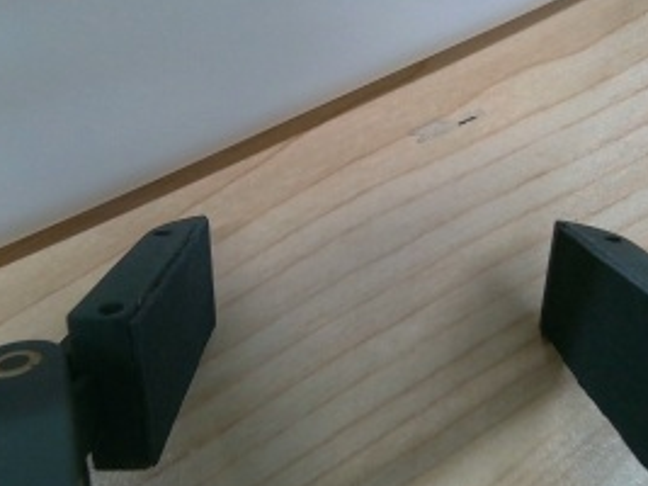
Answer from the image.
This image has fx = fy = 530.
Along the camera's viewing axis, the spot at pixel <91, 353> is 6.3 centimetres out.
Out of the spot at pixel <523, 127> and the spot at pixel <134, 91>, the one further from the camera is the spot at pixel <523, 127>.
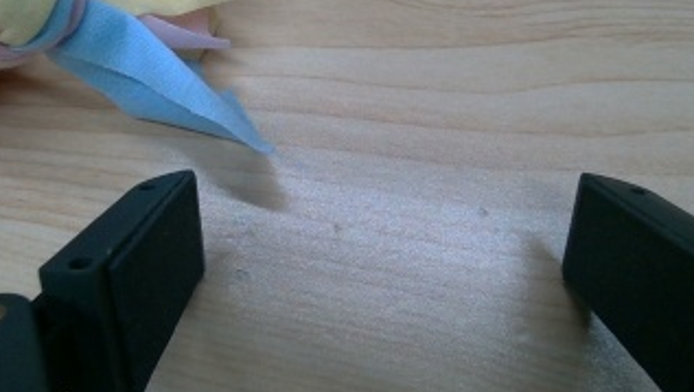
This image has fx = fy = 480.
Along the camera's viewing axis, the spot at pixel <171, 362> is 9.3 centimetres out.
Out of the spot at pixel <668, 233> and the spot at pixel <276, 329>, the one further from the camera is the spot at pixel <276, 329>.
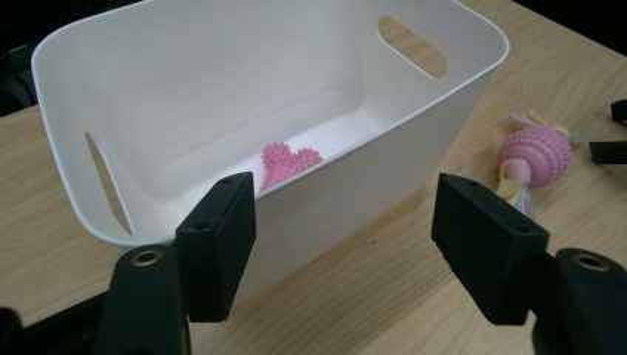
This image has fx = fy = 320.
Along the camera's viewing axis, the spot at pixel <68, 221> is 28.8 centimetres out.
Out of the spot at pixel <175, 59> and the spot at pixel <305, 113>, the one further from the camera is the spot at pixel <305, 113>.
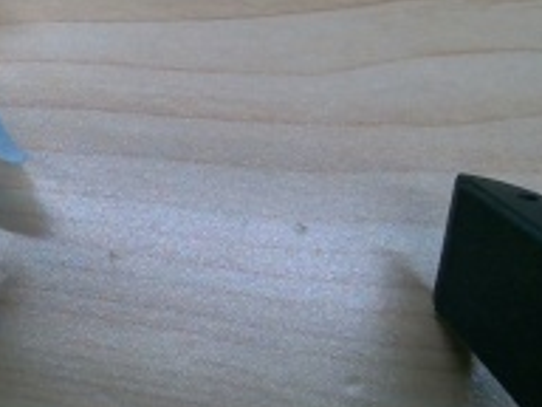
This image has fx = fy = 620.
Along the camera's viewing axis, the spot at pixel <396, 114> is 12.4 centimetres out.
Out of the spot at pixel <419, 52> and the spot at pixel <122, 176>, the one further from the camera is the spot at pixel <419, 52>.
